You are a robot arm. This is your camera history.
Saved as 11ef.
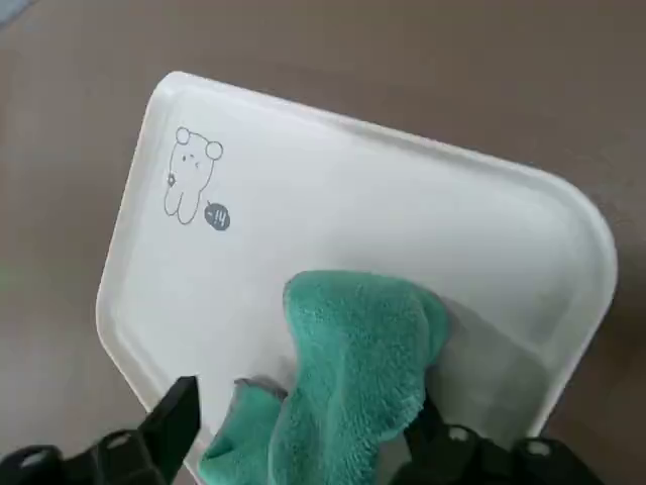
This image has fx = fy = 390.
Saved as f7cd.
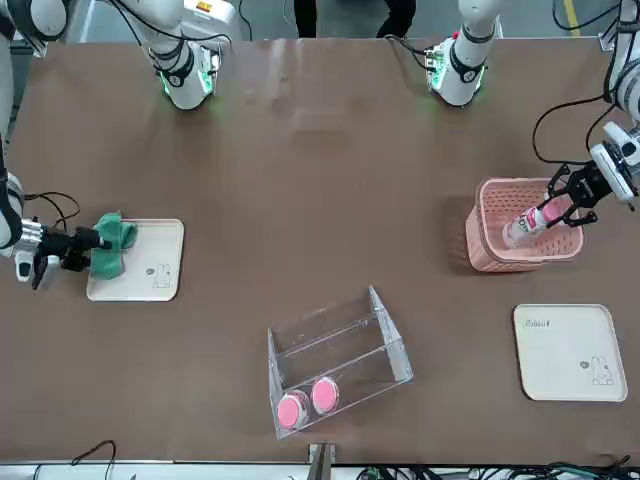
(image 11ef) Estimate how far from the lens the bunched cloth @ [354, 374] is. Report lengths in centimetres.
13.4
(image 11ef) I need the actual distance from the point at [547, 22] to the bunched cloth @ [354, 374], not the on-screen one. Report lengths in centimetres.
14.5
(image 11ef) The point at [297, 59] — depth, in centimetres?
21.9
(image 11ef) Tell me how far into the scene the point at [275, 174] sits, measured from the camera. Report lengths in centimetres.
22.2
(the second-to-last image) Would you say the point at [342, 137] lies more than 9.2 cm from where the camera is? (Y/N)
Y.
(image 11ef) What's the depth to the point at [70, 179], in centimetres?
40.5
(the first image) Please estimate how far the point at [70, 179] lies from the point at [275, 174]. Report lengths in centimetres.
30.1
